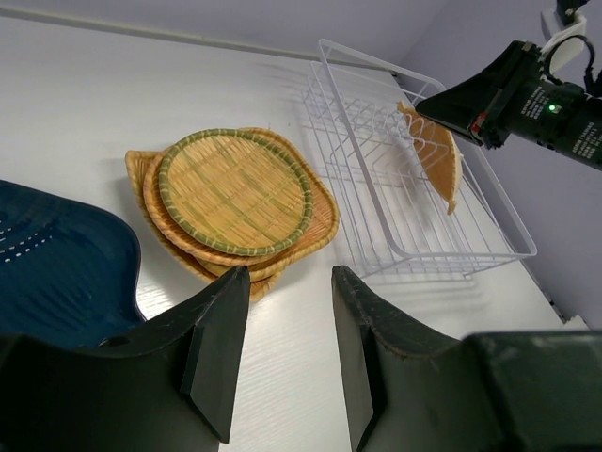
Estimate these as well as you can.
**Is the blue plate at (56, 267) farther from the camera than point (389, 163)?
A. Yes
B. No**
B. No

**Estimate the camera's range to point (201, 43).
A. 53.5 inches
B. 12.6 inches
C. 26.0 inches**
C. 26.0 inches

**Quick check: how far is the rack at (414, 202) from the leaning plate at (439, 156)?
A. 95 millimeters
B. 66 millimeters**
A. 95 millimeters

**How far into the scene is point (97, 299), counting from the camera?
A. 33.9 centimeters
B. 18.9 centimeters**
A. 33.9 centimeters

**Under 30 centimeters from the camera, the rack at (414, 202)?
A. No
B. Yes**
A. No

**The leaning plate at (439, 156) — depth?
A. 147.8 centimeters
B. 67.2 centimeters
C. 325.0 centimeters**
B. 67.2 centimeters

